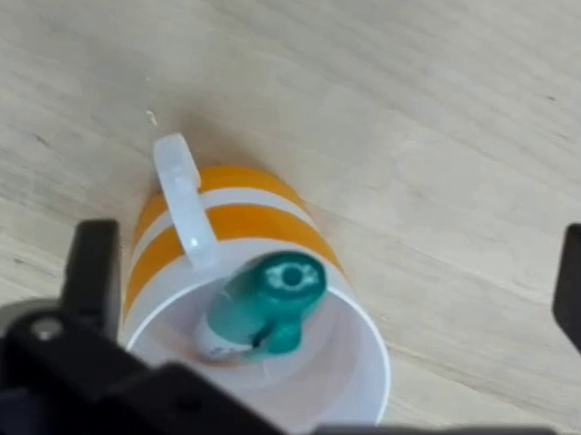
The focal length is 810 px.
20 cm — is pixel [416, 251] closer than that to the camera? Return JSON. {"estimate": false}
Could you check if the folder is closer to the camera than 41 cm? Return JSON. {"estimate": null}
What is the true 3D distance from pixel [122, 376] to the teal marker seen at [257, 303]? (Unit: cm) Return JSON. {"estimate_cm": 10.9}
